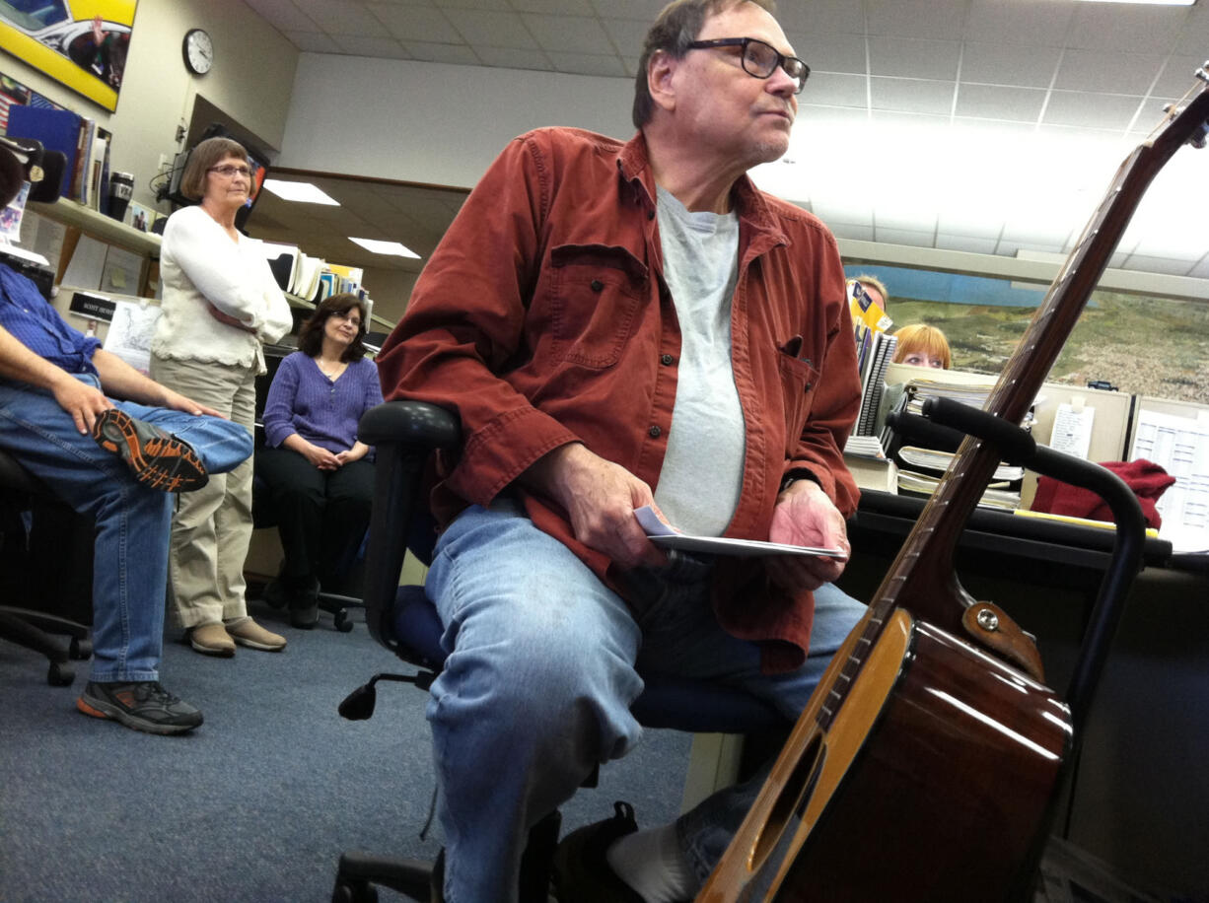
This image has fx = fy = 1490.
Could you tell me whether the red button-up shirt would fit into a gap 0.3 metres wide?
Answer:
no
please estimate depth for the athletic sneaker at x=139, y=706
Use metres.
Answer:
2.83 metres
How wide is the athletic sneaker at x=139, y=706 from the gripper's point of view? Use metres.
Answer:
0.09 metres
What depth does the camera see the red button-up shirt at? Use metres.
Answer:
1.92 metres
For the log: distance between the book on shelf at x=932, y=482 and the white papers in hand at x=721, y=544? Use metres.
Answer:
1.17 metres
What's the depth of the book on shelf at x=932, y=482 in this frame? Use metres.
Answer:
2.71 metres
